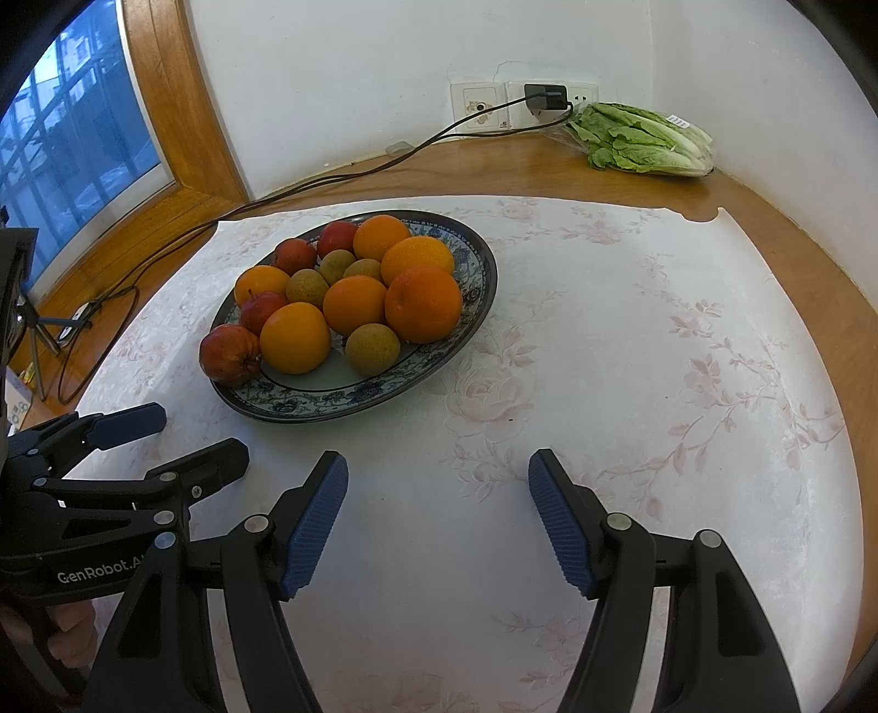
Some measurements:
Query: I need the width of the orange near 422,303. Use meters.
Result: 0.034 meters
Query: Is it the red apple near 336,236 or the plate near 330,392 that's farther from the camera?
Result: the red apple
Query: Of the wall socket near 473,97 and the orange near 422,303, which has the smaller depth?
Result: the orange
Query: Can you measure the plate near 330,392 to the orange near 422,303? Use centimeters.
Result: 5.8 centimeters
